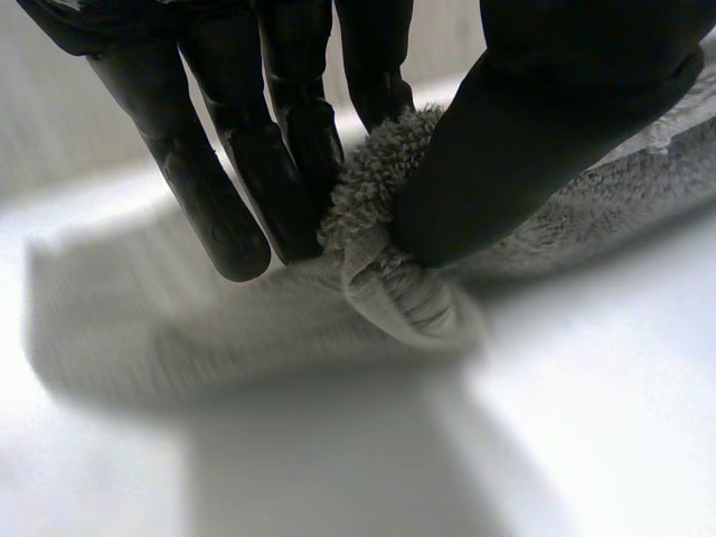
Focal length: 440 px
Question: Distance, the spot at pixel <10, 162> to the spot at pixel <13, 149> (centimetres)? Answer in JSON.
Answer: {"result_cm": 2.1}

Question: For this image, determine the depth of the spot at pixel <123, 124>. Use centimetres. Answer in JSON.
Answer: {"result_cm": 62.6}

Question: Give me the range from the camera to the spot at pixel <10, 162>. Use centimetres. Answer in JSON.
Answer: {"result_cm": 61.0}

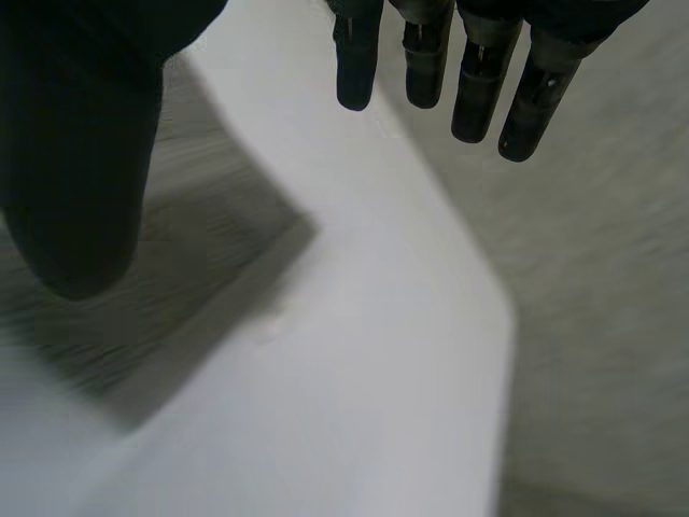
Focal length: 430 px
Question: Distance, the spot at pixel <236, 432> to the spot at pixel <436, 267> (centimetres)? Answer in JSON.
Answer: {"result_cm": 29.8}

Question: For this image, determine the depth of the spot at pixel <436, 267>. Use centimetres. Answer in JSON.
Answer: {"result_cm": 46.2}

Question: Give me the range from the camera to the spot at pixel <326, 281>. Use centimetres. Answer in JSON.
Answer: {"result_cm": 31.5}

